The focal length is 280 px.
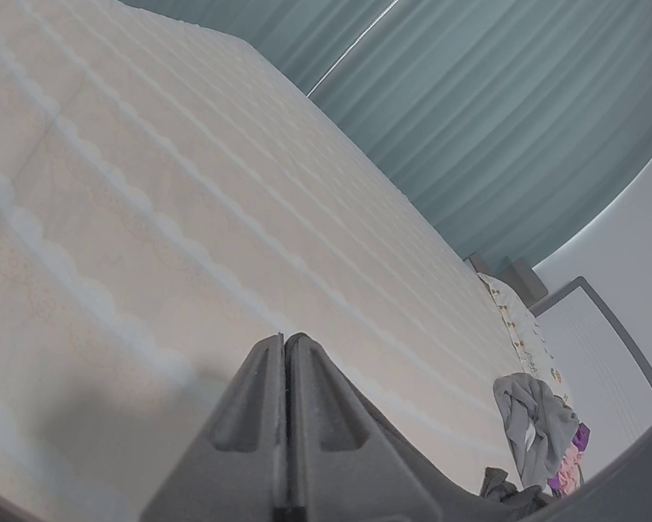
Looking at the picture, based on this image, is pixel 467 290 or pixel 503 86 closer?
pixel 467 290

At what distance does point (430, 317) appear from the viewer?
49.2 centimetres

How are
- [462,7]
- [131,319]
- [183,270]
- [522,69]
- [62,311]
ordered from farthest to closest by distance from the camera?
[522,69]
[462,7]
[183,270]
[131,319]
[62,311]

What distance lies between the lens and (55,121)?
0.431 feet

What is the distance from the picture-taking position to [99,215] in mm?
140

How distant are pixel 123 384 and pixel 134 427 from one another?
0.84 inches

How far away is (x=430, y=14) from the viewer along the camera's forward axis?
92.6 centimetres

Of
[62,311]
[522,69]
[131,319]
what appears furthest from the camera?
[522,69]

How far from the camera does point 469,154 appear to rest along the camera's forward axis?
1287mm

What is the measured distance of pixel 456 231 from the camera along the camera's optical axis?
1548 millimetres

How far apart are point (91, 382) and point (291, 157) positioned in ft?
1.362

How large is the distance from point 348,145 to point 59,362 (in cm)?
95.0

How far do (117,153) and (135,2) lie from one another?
5.927ft

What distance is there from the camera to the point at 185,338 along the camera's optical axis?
0.153 m

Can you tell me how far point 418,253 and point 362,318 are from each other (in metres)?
0.415

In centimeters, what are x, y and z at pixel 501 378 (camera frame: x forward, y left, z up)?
(56.7, -38.6, -26.9)

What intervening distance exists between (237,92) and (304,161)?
18.7cm

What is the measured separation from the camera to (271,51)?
1085 mm

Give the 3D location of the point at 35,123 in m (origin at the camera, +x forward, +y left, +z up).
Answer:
(0.117, 0.205, 0.087)

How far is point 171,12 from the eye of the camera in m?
0.971

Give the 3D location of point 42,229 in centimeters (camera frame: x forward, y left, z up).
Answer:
(10.7, 15.4, 0.9)

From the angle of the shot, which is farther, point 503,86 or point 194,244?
point 503,86
